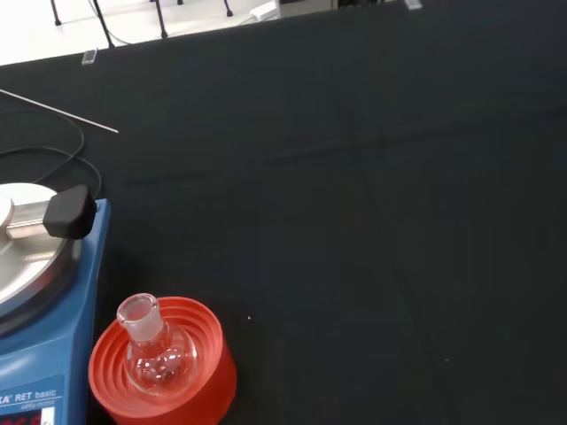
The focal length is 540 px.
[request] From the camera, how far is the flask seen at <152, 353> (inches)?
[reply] It's about 14.5 inches away.
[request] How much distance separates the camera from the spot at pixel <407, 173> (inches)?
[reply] Around 21.8 inches.
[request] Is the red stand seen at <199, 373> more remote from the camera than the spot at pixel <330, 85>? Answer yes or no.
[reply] No
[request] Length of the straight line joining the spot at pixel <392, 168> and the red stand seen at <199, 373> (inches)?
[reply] Somewhere around 11.8 inches.
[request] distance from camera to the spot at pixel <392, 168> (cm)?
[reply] The spot at pixel <392, 168> sits about 56.2 centimeters away.
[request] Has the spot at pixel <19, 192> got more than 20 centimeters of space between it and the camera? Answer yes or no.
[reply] Yes
